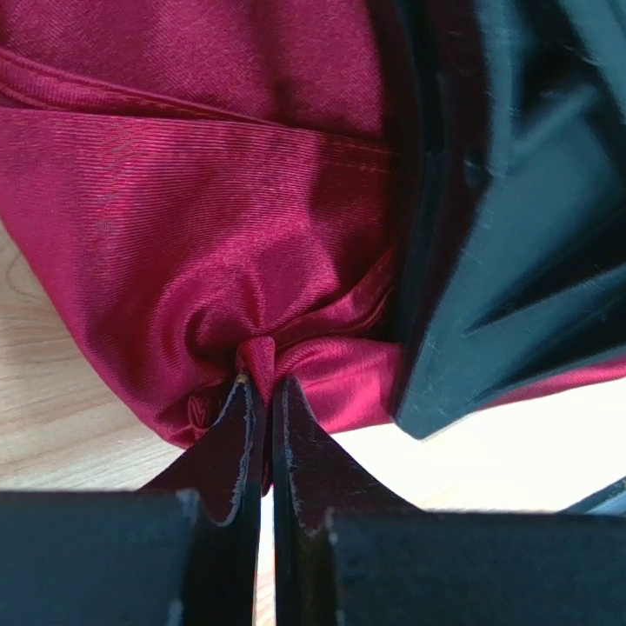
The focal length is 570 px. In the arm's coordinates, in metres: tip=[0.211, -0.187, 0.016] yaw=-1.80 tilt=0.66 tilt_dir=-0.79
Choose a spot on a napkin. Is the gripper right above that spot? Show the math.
Napkin: pixel (204, 196)
Spot straight below the gripper: (253, 372)
Gap right in the picture ≈ -0.015 m
Gap up in the picture ≈ 0.050 m
Picture right, in the arm's axes = (cos(yaw), sin(yaw)) = (cos(-1.80), sin(-1.80)) = (-0.227, -0.974)
Picture up, in the arm's axes = (-sin(yaw), cos(yaw)) = (0.974, -0.227)
Move = gap right · picture right + gap up · picture up = -0.015 · (-0.227, -0.974) + 0.050 · (0.974, -0.227) = (0.052, 0.003) m
Goal = tip + move = (0.211, -0.187) + (0.052, 0.003) = (0.263, -0.184) m
Distance to move = √(0.052² + 0.003²) = 0.052 m
Lined up (within 0.02 m)? 0.052 ≥ 0.02, so no
